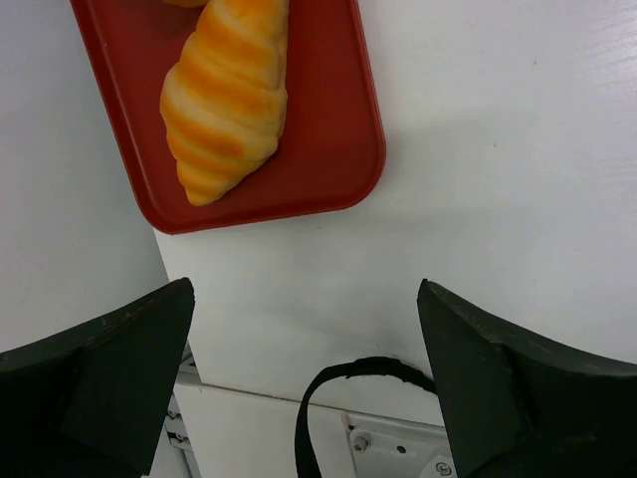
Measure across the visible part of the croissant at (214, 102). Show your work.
True span ≈ 7.5 cm
Endpoints: (159, 101), (286, 104)
Span in pixels = √((286 - 159)² + (104 - 101)²) = 127 px
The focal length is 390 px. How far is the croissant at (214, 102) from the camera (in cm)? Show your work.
Depth = focal length · true span / span in pixels = 390 · 7.5 / 127 = 23.0 cm
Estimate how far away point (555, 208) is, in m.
0.189
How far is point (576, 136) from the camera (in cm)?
17.6
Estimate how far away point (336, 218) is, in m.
0.250
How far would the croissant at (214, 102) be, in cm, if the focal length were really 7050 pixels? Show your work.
Depth = focal length · true span / span in pixels = 7050 · 7.5 / 127 = 416.3 cm
